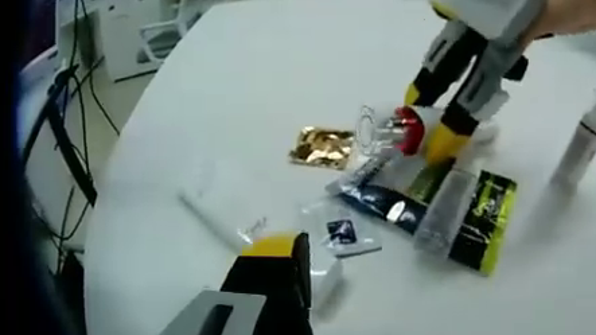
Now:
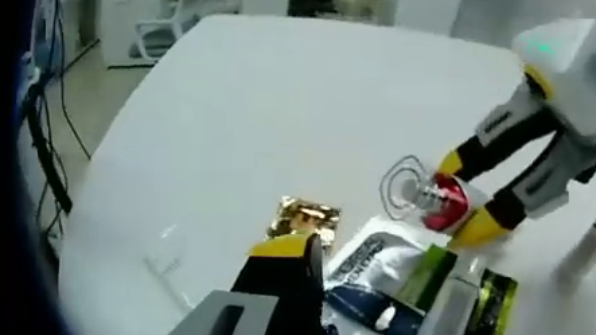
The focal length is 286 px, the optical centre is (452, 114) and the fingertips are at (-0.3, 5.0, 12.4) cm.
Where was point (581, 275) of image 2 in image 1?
[577, 177]
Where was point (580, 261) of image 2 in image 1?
[573, 161]
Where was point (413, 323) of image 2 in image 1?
[418, 218]
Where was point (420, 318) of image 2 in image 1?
[423, 214]
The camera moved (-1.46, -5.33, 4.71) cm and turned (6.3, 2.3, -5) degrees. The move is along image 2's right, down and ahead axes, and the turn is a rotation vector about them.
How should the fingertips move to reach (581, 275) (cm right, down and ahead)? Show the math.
Same point in image 1: (577, 177)
Lens distortion: too large to triangulate
Depth ≈ 24.3 cm
Right of the camera ≈ 13.6 cm
Down from the camera ≈ 16.9 cm
Offset = (right, down, depth) - fingertips = (13.6, 16.9, 24.3) - (-0.3, 5.0, 12.4) = (13.9, 11.9, 11.9) cm
If I closed now, would that point be between the fingertips? no
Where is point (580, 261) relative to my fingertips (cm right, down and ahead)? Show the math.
Same point in image 1: (573, 161)
Lens distortion: too large to triangulate
Depth ≈ 23.8 cm
Right of the camera ≈ 12.8 cm
Down from the camera ≈ 14.8 cm
Offset = (right, down, depth) - fingertips = (12.8, 14.8, 23.8) - (-0.3, 5.0, 12.4) = (13.1, 9.8, 11.4) cm
If I closed now, would that point be between the fingertips? no
